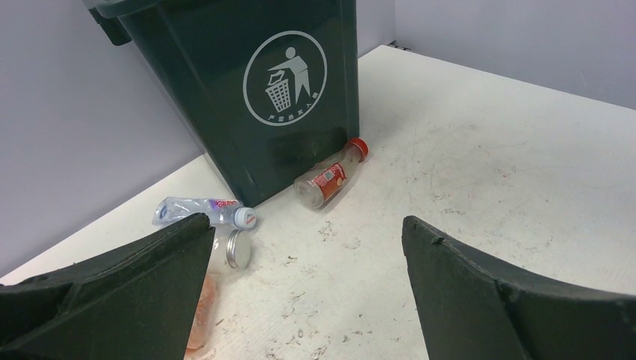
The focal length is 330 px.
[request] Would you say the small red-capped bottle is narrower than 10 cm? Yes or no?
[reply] Yes.
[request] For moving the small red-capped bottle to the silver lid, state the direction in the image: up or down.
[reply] down
